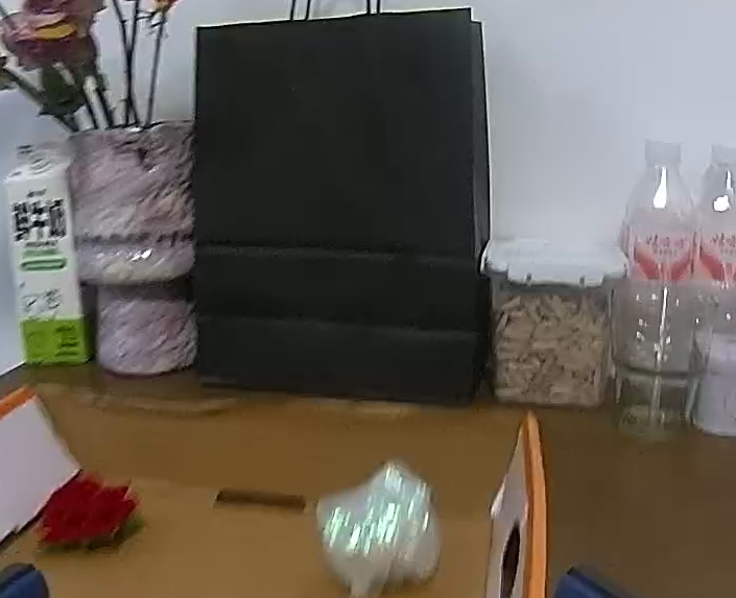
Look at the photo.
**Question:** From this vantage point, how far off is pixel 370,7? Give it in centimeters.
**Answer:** 70.3 cm

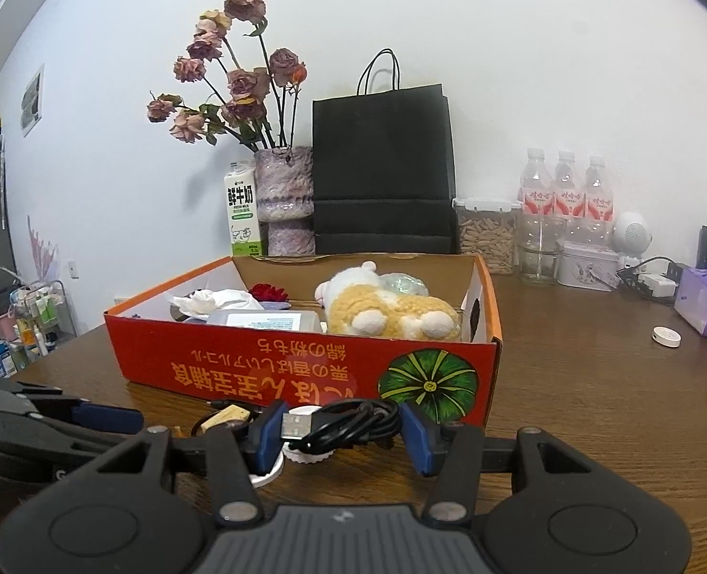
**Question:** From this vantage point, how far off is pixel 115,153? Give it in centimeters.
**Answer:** 99.1 cm

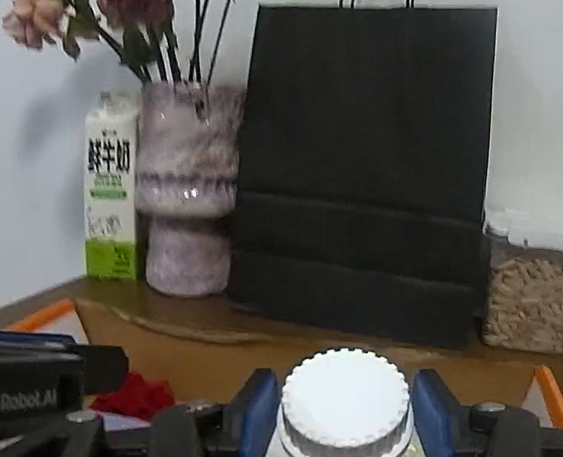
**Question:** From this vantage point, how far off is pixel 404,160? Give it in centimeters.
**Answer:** 50.7 cm

